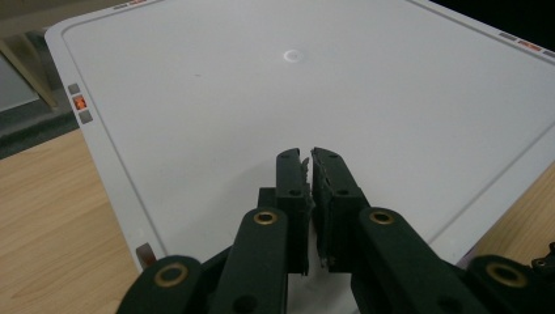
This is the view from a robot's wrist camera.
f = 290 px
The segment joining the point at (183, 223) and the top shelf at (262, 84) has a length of 8.6cm.
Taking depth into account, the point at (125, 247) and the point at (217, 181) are 21.2cm apart.
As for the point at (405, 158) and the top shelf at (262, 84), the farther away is the top shelf at (262, 84).
